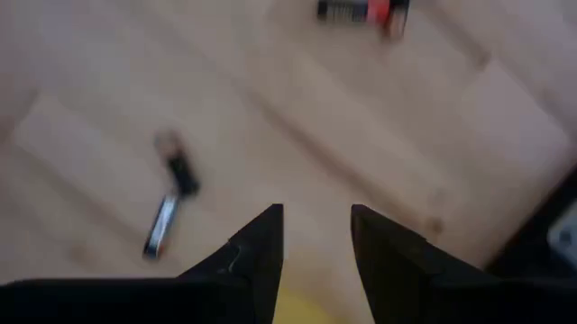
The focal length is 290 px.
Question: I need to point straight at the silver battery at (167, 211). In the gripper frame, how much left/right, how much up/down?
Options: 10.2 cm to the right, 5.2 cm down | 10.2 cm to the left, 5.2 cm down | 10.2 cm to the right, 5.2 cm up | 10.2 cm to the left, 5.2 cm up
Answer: 10.2 cm to the left, 5.2 cm down

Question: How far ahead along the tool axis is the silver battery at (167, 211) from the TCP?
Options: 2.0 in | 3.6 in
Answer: 3.6 in

